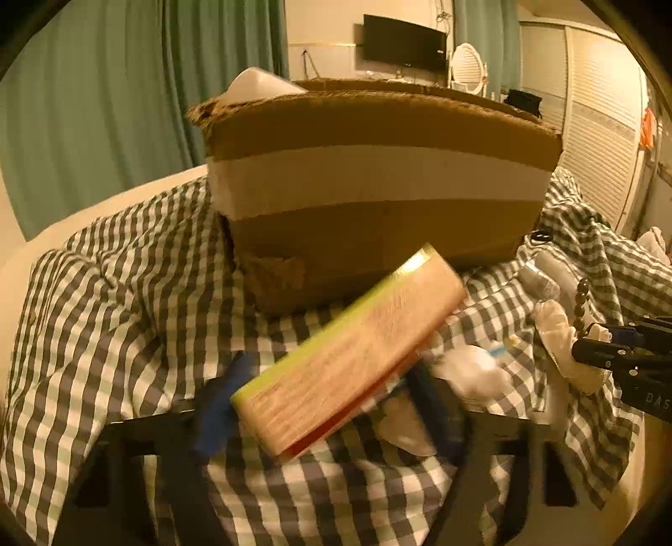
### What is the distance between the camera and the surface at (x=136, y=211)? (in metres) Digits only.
0.278

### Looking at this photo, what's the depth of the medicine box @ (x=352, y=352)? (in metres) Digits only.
0.078

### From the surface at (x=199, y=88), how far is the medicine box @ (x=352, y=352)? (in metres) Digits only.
2.136

